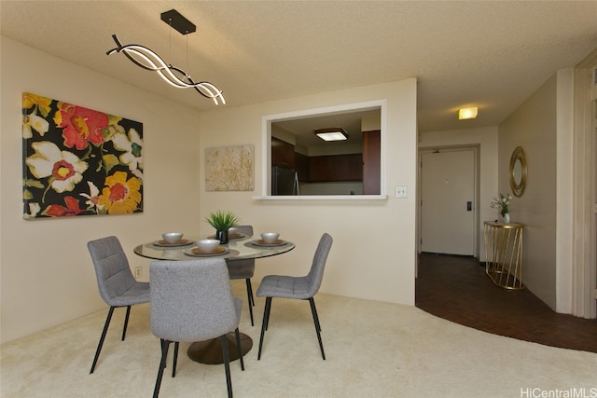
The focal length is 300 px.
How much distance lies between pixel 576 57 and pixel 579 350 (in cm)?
243

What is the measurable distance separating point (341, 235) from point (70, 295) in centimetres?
273

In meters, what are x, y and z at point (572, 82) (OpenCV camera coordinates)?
(2.60, -1.11, 2.82)

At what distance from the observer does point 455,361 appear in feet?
6.68

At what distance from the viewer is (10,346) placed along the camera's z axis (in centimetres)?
223

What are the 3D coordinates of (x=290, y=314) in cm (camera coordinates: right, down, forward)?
(-8, 110, 284)

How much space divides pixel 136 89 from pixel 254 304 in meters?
2.70

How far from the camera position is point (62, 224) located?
2672 millimetres

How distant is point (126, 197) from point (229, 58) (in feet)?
6.02

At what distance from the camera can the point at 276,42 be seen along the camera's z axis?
239 centimetres

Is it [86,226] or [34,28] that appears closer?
[34,28]

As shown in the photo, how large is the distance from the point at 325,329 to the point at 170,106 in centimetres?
320

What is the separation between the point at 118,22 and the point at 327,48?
1571mm

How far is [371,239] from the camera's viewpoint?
330 cm

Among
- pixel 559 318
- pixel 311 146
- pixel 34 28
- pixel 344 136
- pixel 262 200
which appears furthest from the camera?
pixel 311 146

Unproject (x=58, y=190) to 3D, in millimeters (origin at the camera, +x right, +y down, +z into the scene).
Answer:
(-2109, -74, 2613)

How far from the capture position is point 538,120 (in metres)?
3.34

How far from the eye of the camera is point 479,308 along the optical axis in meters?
3.01

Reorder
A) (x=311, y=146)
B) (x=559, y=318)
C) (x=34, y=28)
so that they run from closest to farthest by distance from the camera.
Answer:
(x=34, y=28)
(x=559, y=318)
(x=311, y=146)

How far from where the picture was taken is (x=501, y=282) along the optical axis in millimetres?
3982

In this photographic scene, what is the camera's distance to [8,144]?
232 cm

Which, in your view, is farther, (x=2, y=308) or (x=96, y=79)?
(x=96, y=79)

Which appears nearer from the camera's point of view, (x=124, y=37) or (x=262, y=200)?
(x=124, y=37)
